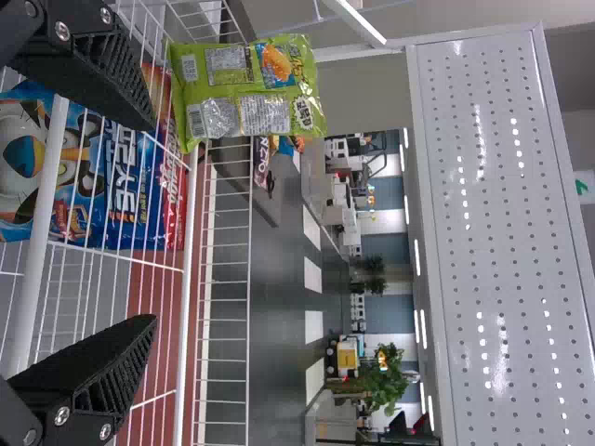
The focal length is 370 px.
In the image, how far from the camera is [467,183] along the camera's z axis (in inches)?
19.32

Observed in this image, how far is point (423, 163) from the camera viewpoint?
50.7 cm

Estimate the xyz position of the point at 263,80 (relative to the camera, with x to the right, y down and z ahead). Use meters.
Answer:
(-0.055, -0.204, 0.530)

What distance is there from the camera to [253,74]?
526 millimetres

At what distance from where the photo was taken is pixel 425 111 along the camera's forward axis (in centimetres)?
52.4

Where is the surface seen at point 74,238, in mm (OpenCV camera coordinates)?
(-296, 23, 475)

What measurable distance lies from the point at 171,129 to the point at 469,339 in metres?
0.496

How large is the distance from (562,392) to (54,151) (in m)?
0.586

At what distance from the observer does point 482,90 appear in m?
0.517

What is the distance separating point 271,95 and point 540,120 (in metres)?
0.374

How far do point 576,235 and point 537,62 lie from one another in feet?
0.829

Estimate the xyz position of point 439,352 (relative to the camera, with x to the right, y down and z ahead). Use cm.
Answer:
(16.9, 16.3, 44.9)

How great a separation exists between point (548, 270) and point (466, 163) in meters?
0.170

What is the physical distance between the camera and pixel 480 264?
1.525 feet

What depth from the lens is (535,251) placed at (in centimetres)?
45.7

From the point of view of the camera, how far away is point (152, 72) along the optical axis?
1.735ft

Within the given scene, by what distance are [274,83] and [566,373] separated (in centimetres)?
52.6

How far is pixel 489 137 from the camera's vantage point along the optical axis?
49.9cm
